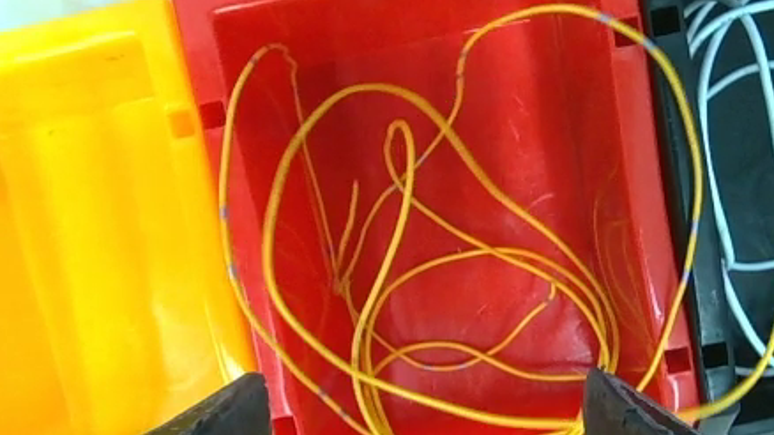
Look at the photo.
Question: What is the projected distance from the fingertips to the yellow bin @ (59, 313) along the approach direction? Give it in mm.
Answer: About 88 mm

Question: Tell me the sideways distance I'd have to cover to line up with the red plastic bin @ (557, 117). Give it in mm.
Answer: 45 mm to the right

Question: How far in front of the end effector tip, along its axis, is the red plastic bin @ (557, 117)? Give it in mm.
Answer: About 130 mm

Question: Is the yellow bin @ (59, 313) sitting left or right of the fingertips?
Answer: Left

